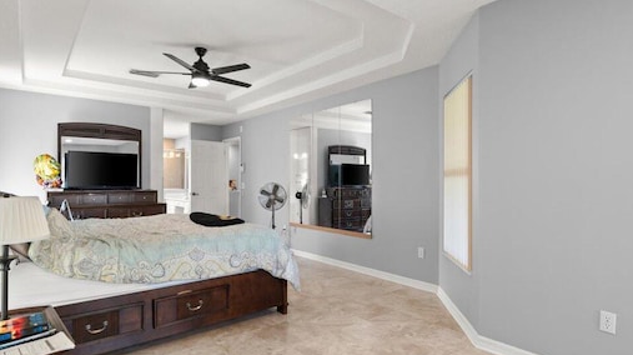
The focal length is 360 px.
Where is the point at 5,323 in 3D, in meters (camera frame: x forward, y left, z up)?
(1.59, 1.39, -0.65)

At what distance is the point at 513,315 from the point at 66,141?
19.5 feet

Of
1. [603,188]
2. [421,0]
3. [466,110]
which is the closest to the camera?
[603,188]

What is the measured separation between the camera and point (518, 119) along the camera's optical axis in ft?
8.30

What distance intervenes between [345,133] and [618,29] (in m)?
3.27

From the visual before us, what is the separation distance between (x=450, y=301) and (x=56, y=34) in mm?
4463

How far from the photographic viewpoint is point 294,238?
235 inches

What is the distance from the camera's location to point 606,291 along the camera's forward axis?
2.14 meters

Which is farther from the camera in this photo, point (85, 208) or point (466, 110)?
point (85, 208)

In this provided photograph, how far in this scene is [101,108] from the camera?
5609 mm

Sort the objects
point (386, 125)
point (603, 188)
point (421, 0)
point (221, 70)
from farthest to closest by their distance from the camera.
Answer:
point (386, 125)
point (221, 70)
point (421, 0)
point (603, 188)

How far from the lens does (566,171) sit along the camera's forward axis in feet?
7.58

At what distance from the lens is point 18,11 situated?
277cm

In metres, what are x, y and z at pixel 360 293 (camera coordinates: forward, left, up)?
(3.95, -0.48, -1.26)

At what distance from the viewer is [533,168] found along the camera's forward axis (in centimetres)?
246

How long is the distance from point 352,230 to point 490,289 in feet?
8.18

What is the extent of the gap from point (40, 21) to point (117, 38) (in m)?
0.74

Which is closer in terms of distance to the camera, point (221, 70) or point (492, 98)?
point (492, 98)

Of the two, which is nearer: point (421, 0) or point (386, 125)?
point (421, 0)

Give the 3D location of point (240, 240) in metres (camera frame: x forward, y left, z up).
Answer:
(3.06, 0.65, -0.54)

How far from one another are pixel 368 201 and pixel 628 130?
301 cm

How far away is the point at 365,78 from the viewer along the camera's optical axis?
4493 mm

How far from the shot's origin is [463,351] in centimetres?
259
